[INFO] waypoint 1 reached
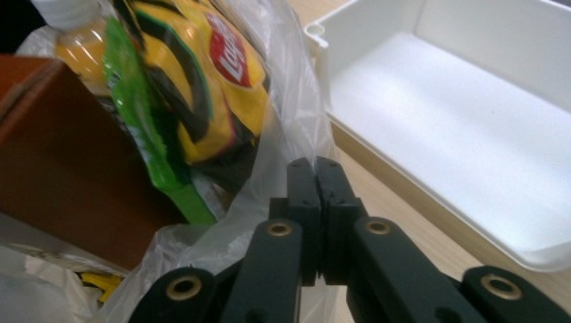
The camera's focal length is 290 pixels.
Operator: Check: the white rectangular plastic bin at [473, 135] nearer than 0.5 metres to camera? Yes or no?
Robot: yes
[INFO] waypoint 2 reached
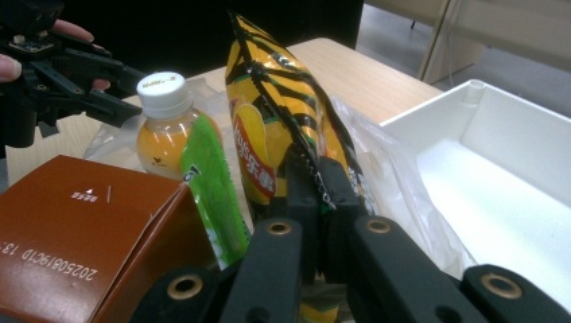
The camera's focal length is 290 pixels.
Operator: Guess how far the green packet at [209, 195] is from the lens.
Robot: Roughly 0.157 metres.
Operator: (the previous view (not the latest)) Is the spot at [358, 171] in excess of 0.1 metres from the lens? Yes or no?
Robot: yes
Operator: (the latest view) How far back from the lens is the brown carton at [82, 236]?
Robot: Close to 0.077 metres.
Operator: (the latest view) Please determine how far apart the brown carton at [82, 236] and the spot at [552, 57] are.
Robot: Roughly 1.682 metres in a straight line.
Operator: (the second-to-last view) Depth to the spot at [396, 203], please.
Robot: About 0.259 metres.
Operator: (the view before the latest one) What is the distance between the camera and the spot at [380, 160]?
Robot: 0.266 metres.
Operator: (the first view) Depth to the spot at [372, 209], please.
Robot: 0.257 metres from the camera.
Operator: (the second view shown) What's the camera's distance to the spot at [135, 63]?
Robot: I'd estimate 1.171 metres.
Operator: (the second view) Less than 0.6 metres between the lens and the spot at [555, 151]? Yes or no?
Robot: yes
